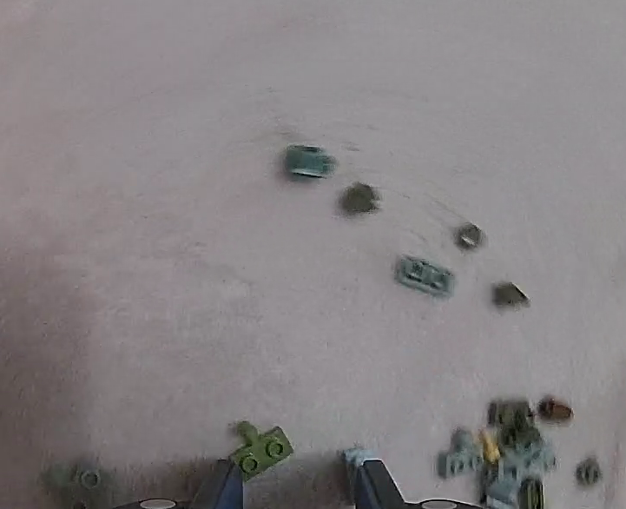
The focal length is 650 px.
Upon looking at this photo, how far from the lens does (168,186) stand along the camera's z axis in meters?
0.17

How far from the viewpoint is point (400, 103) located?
0.20 m

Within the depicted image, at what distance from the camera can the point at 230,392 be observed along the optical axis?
6.51 inches

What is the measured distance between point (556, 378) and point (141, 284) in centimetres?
14.1

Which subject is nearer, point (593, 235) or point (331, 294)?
point (331, 294)

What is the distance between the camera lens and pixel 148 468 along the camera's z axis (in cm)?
15.5

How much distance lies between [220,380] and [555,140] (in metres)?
0.15

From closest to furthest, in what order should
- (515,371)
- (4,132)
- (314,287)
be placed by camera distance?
1. (4,132)
2. (314,287)
3. (515,371)

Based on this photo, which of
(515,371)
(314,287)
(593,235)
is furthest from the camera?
(593,235)

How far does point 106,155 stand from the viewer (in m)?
0.16

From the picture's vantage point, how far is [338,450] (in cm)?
17.5

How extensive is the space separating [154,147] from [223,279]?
0.04 meters

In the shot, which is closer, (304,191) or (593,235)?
(304,191)

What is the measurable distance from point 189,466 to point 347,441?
45mm

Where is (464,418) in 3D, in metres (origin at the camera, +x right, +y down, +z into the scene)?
(0.047, 0.050, 0.193)

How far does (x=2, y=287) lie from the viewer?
0.15m

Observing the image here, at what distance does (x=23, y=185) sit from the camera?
0.15 m

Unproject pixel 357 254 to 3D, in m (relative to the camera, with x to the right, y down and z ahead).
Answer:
(0.013, 0.000, 0.184)

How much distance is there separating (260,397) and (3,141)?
0.311 ft

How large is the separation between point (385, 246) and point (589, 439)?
109 millimetres

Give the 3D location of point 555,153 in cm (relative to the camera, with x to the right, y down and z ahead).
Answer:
(8.6, -3.8, 22.1)

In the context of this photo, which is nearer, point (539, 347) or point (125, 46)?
point (125, 46)

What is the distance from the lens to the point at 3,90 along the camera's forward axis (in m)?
0.15
